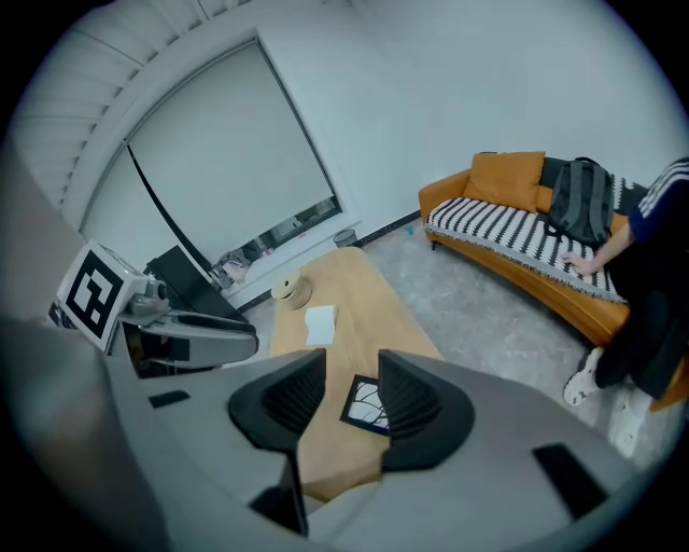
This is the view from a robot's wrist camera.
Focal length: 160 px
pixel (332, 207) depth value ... 181.3 cm
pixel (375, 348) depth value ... 39.0 cm
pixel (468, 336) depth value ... 66.2 cm
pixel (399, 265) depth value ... 128.8 cm
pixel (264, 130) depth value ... 109.9 cm
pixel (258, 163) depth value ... 123.2 cm
